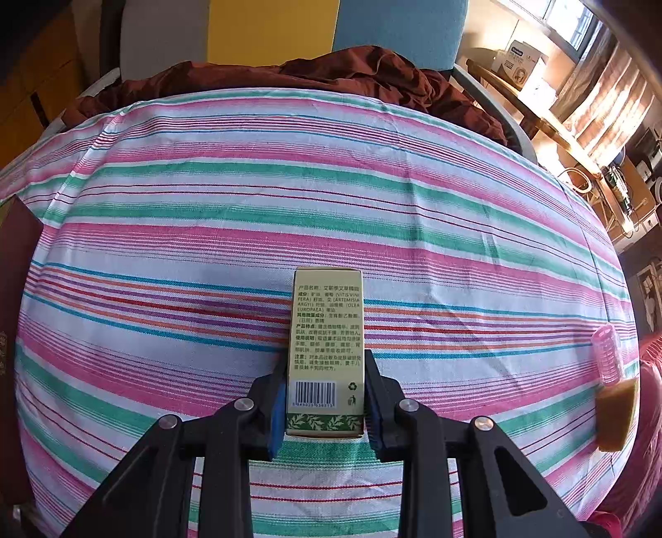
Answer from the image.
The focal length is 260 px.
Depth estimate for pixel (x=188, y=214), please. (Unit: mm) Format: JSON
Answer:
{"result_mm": 145}
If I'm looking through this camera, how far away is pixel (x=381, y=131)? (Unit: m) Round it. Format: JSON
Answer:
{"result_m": 0.21}
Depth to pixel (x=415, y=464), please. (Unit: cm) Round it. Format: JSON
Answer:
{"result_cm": 5}
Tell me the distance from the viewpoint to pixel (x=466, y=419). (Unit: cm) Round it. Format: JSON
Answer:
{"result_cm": 12}
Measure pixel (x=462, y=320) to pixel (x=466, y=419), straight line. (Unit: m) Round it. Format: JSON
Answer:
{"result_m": 0.06}
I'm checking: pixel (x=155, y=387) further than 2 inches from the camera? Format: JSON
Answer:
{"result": true}
